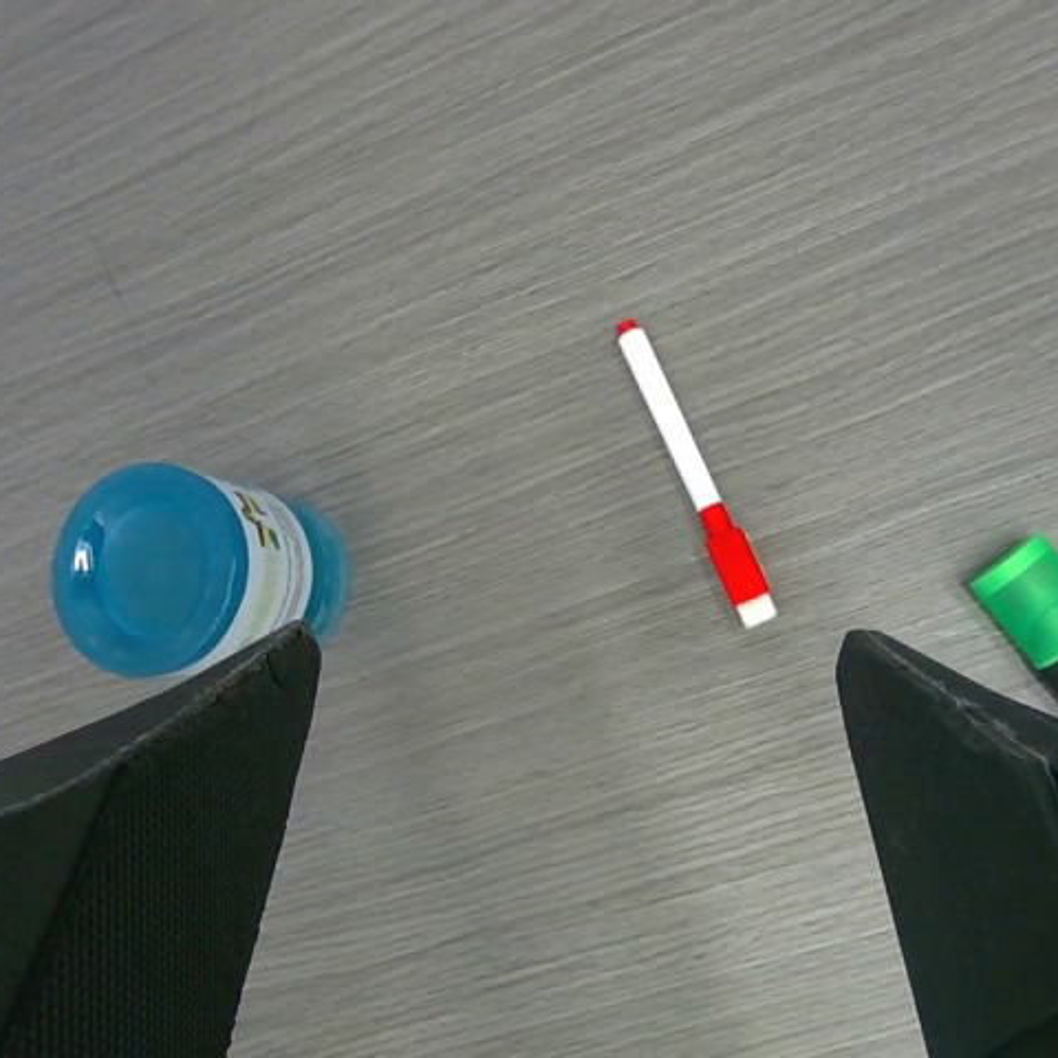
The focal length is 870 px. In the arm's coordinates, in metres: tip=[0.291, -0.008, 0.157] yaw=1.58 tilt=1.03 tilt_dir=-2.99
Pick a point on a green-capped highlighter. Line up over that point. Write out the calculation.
Green-capped highlighter: pixel (1052, 616)
Going straight down, the gripper lands at: (691, 646)
Offset right in the image ~ 0.108 m
Offset up in the image ~ 0.007 m
Image right, in the arm's axes = (cos(yaw), sin(yaw)) = (cos(1.58), sin(1.58)) = (-0.009, 1.000)
Image up, in the arm's axes = (-sin(yaw), cos(yaw)) = (-1.000, -0.009)
Move = offset right * image right + offset up * image up = 0.108 * (-0.009, 1.000) + 0.007 * (-1.000, -0.009) = (-0.008, 0.108) m
Target = tip + move = (0.291, -0.008) + (-0.008, 0.108) = (0.283, 0.100) m
Distance to move = sqrt((-0.008)**2 + 0.108**2) = 0.108 m
Lined up already (within 0.02 m)? 0.108 >= 0.02, so no
